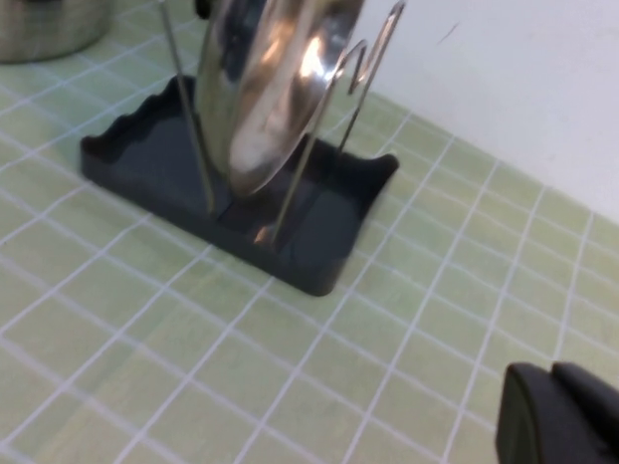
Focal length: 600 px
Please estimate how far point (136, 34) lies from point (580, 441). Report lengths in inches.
About 21.5in.
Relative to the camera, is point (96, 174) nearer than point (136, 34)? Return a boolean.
True
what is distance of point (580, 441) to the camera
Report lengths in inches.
About 3.4in.
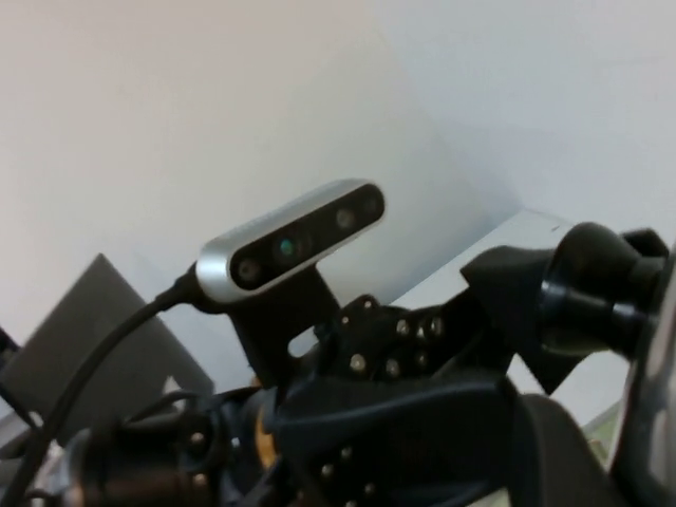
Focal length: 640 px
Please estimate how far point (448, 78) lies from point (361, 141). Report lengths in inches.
About 8.2in.
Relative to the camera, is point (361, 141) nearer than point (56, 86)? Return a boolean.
False
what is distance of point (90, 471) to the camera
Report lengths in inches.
About 12.4in.
